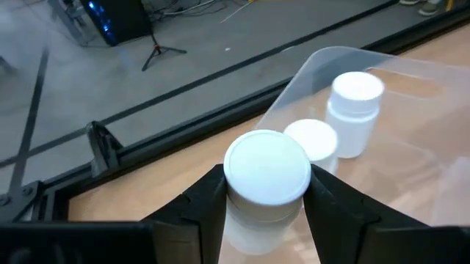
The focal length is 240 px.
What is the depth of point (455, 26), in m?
0.313
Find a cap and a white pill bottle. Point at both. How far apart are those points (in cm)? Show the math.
Cap: at (358, 87), depth ≈ 17.4 cm
White pill bottle: at (353, 105), depth ≈ 17.3 cm
Gap across the image ≈ 1.4 cm
Depth gap = 17.4 - 17.3 = 0.1 cm
Straight-line distance = √(gap across the image² + depth gap²) = √(1.4² + 0.1²) = 1.4 cm
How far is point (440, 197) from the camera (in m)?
0.187
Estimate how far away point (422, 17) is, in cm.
169.1
